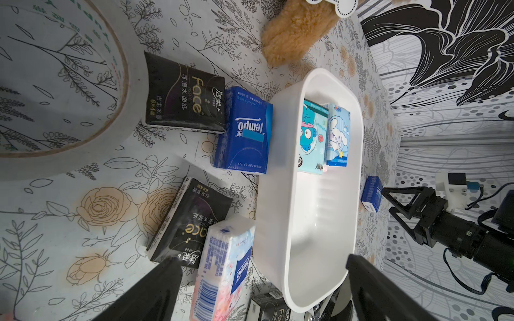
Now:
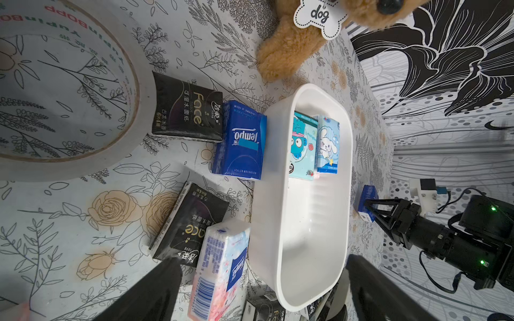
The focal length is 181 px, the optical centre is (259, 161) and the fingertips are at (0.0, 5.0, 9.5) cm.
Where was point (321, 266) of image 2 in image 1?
[328, 262]
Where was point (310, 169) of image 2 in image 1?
[319, 162]
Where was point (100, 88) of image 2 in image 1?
[85, 71]
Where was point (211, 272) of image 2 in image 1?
[214, 275]
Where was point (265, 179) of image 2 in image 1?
[271, 173]
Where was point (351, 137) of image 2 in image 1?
[362, 127]
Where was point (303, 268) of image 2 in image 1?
[309, 265]
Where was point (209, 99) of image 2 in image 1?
[210, 84]
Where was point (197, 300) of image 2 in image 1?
[199, 304]
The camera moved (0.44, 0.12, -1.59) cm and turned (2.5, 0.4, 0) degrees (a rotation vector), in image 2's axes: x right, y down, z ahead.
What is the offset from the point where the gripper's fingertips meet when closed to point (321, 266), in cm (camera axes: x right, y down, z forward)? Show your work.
In image 1: (328, 262)
Lens distortion: small
With the camera's turn undone = (328, 262) rotated by (-2.5, -0.4, 0) degrees = (328, 272)
Disparity in x = 328 - 321 = 7 px, too small to triangulate
Estimated depth ≈ 27.9 cm
Right of the camera ≈ 9.5 cm
Down from the camera ≈ 15.1 cm
From the fingertips = (right, down, depth) - fingertips = (9.5, 15.1, 27.9) - (0.0, 5.0, 9.5) = (9.5, 10.1, 18.4) cm
Between the fingers? no
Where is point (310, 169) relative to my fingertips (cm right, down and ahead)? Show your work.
In image 1: (319, 162)
Lens distortion: small
With the camera's turn undone = (319, 162) rotated by (-2.5, -0.4, 0) degrees = (318, 170)
Disparity in x = 318 - 310 = 8 px, too small to triangulate
Estimated depth ≈ 21.7 cm
Right of the camera = (x - centre x) · depth / focal length = (310 - 259) · 21.7 / 181 = 6.1 cm
Down from the camera = (y - centre y) · depth / focal length = (169 - 161) · 21.7 / 181 = 1.0 cm
From the fingertips = (right, down, depth) - fingertips = (6.1, 1.0, 21.7) - (0.0, 5.0, 9.5) = (6.1, -4.0, 12.2) cm
Between the fingers? no
